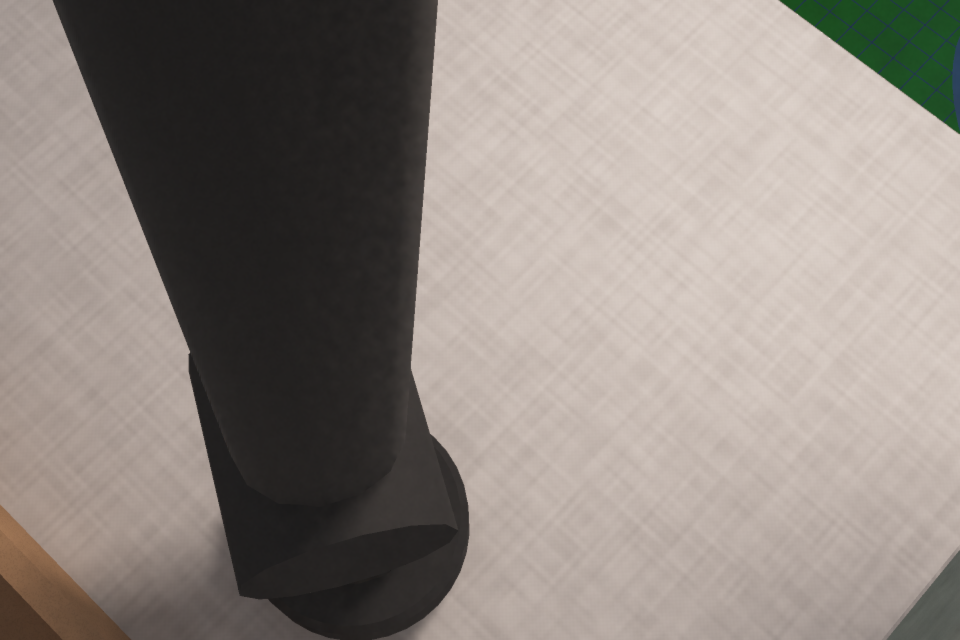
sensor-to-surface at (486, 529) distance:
680 mm
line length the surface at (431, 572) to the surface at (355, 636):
50 mm
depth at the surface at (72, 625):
590 mm
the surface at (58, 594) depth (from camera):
595 mm
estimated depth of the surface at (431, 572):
637 mm
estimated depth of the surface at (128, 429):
701 mm
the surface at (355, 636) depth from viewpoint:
638 mm
